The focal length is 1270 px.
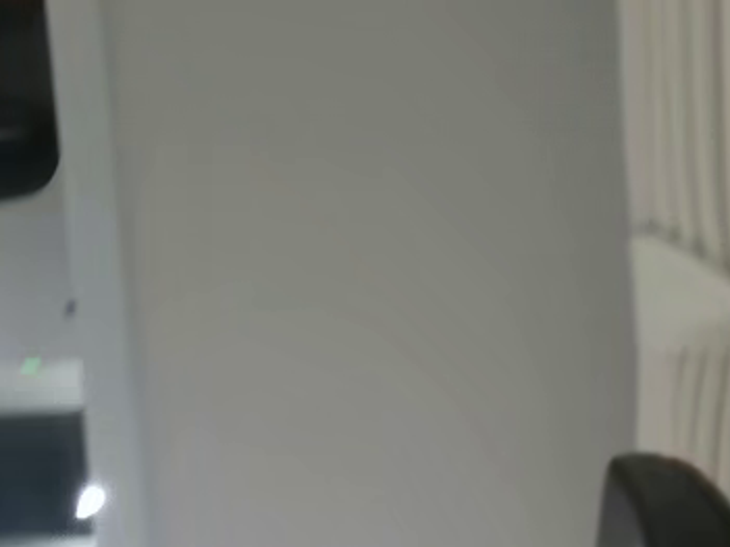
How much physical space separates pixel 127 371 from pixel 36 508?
2.927 m

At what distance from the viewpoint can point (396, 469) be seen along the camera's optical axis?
1559 mm

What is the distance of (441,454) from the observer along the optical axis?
61.00 inches

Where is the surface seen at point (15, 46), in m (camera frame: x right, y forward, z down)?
(-0.853, 3.059, -0.556)

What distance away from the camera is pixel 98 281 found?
60.07 inches

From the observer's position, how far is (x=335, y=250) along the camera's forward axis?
1.495m

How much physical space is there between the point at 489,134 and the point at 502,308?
0.206m

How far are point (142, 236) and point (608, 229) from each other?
0.540m

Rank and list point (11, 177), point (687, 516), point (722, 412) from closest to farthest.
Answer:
point (687, 516)
point (722, 412)
point (11, 177)

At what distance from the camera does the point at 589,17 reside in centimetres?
140.2

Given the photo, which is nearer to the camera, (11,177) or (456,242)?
(456,242)

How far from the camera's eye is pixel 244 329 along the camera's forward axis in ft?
5.014

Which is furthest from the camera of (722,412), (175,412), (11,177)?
(11,177)

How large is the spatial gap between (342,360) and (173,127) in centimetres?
34.3

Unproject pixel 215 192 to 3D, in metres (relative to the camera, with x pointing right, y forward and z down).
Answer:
(-0.176, 1.487, -0.096)

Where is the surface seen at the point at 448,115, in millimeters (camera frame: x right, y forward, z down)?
(93, 1443, -178)

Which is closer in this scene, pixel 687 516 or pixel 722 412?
pixel 687 516

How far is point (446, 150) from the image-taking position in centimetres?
145.4

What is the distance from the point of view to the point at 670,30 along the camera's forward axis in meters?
1.172

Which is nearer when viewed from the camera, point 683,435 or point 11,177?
point 683,435

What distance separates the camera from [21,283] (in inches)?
161.56

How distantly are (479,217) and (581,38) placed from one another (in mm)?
226

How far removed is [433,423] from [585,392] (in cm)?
18.0
